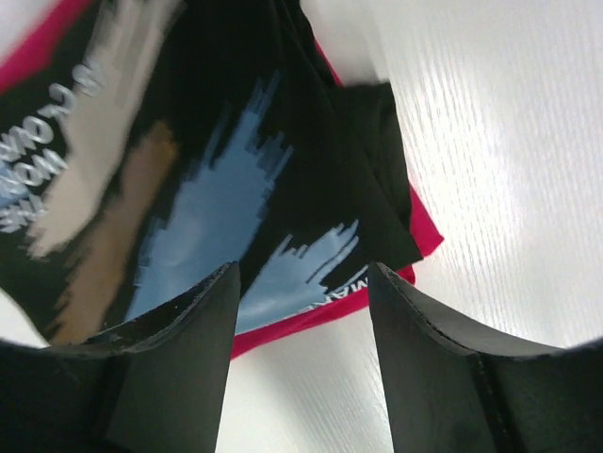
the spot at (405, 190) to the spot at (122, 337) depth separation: 143mm
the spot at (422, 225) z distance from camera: 228mm
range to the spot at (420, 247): 229mm
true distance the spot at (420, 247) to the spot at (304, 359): 137mm
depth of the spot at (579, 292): 251mm
